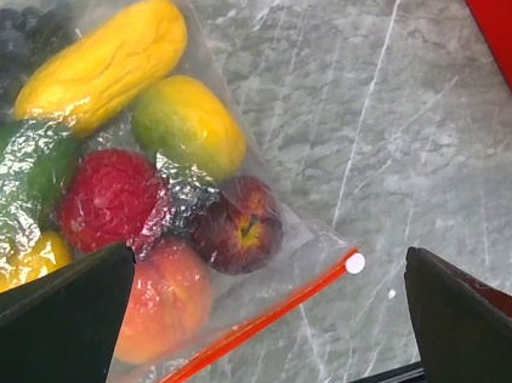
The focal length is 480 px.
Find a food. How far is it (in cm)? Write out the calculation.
Location: (90, 80)
Edges: (39, 117), (183, 17)
Size in pixels = √((183 - 39)² + (117 - 17)²) = 175 px
True size ≈ 10.7 cm
Distance from the camera = focal length · true size / size in pixels = 480 · 10.7 / 175 = 29.3 cm
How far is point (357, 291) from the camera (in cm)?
41.4
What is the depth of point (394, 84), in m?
0.411
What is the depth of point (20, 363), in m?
0.088
